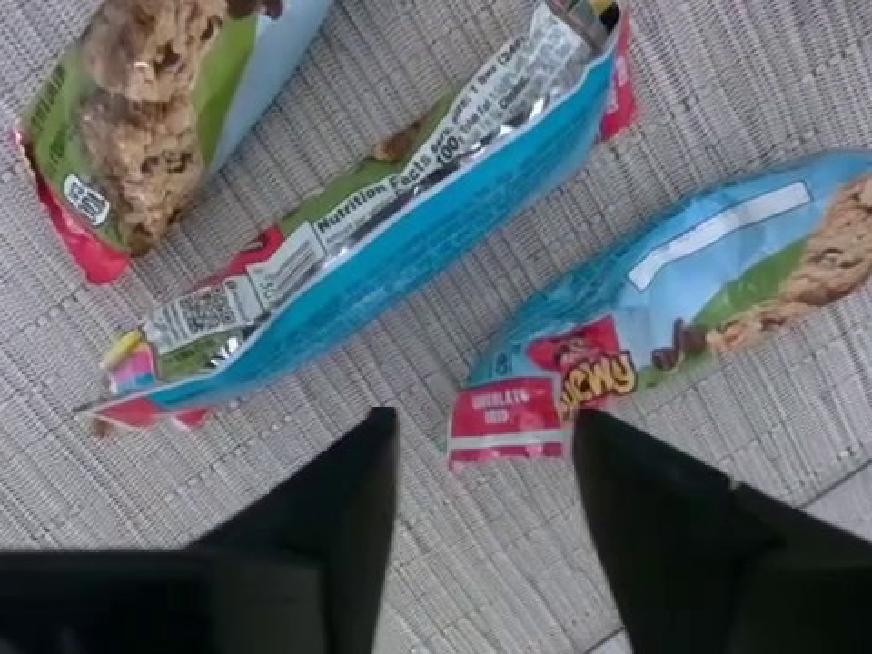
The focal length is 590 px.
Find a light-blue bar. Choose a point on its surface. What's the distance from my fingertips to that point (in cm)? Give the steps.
Where the fingertips would meet: pixel (488, 429), depth ≈ 10.9 cm
Light-blue bar: pixel (702, 273), depth ≈ 14.3 cm
Ahead = object depth − fingertip depth = 14.3 − 10.9 = 3.4 cm
Right of the fingertips ≈ 5.5 cm
Down from the fingertips ≈ -3.2 cm
Total distance = √(ahead² + right² + down²) = √(3.4² + 5.5² + (-3.2)²) = 7.2 cm
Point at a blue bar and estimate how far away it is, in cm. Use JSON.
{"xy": [395, 202], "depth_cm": 12.1}
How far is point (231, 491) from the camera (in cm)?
16.2
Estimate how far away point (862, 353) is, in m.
0.166
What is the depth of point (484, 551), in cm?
17.3
